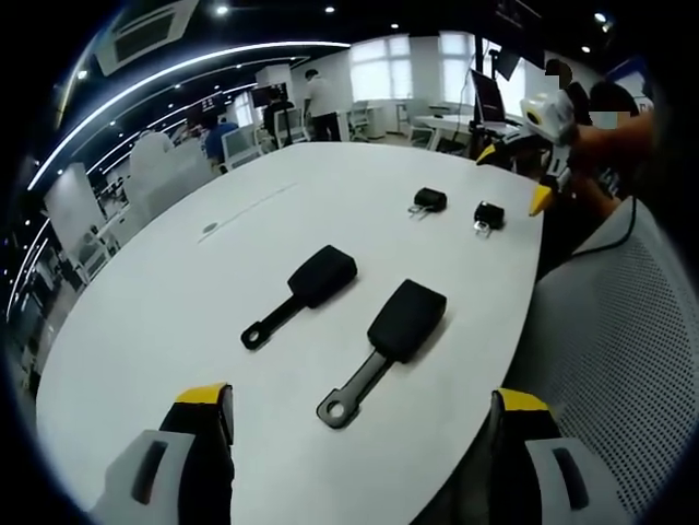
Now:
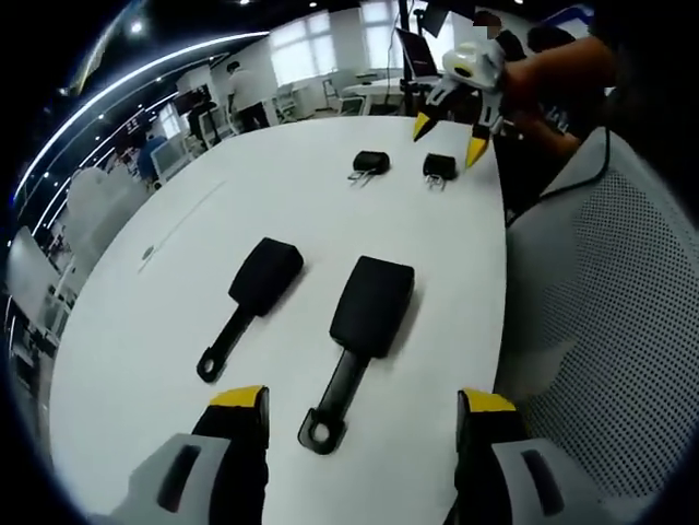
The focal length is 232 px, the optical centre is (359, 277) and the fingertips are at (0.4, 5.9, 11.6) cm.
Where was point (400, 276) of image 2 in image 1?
[434, 301]
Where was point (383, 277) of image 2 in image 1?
[421, 299]
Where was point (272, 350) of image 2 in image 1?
[314, 337]
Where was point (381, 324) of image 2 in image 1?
[410, 336]
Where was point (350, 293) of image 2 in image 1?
[390, 306]
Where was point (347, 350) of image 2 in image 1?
[377, 351]
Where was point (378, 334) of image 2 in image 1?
[406, 343]
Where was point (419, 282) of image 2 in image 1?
[450, 310]
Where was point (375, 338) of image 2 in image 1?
[402, 346]
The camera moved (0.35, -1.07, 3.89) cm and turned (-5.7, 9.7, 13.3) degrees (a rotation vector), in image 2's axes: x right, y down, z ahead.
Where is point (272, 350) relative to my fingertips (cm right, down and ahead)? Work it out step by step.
Same point in image 1: (314, 337)
Lens distortion: too large to triangulate
Depth by eye ≈ 17.3 cm
Right of the camera ≈ -7.1 cm
Down from the camera ≈ 6.0 cm
From the fingertips = (right, down, depth) - fingertips = (-7.1, 6.0, 17.3) - (0.4, 5.9, 11.6) = (-7.5, 0.1, 5.7) cm
Between the fingers? no
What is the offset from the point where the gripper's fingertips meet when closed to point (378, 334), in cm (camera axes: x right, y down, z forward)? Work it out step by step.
Same point in image 1: (406, 343)
Lens distortion: small
Without the rotation = (406, 343) rotated by (5.7, -9.7, -13.3) degrees = (376, 310)
Disparity in y = 310 - 334 = -24 px
Pixels from centre = 310 - 277 = 33 px
Depth = (focal length · move down - pixels from centre · move ahead) / disparity = (232 · (-1.07) - 33 · 3.89) / (-24) = (-248.24 - 128.37) / (-24) = -376.61 / (-24) = 15.7 cm
Right of the camera = (x - centre x) · depth / focal length = (378 - 359) · 15.7 / 232 = 1.3 cm
Down from the camera = (y - centre y) · depth / focal length = (334 - 277) · 15.7 / 232 = 3.9 cm
From the fingertips = (right, down, depth) - fingertips = (1.3, 3.9, 15.7) - (0.4, 5.9, 11.6) = (0.9, -2.0, 4.1) cm
Between the fingers? no
